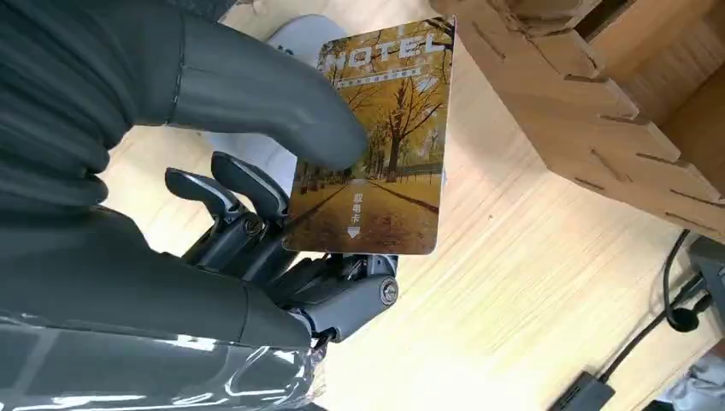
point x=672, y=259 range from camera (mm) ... 364
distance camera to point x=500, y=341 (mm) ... 340
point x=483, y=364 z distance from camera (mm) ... 345
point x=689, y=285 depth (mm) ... 381
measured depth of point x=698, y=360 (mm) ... 464
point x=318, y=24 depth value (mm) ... 198
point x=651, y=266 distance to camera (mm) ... 372
